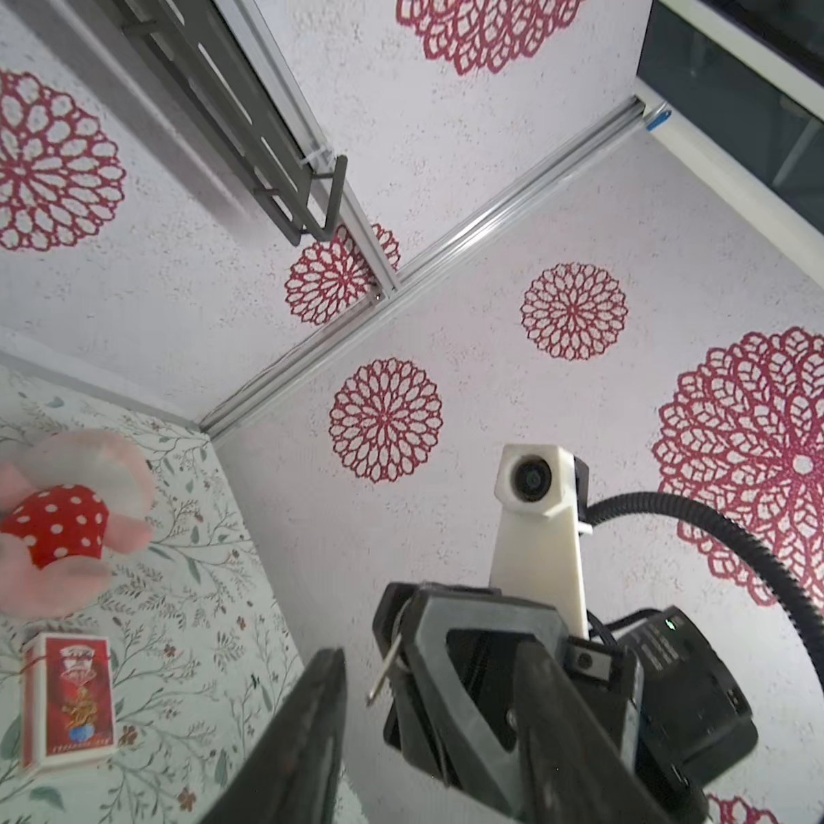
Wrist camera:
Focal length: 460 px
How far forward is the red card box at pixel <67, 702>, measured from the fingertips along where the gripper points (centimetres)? 16 cm
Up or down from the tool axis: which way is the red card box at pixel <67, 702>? down
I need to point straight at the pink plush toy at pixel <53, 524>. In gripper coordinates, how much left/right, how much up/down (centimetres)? left: 30 cm, then down: 16 cm
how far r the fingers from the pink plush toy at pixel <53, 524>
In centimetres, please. 42 cm
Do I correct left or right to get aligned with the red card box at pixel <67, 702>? left
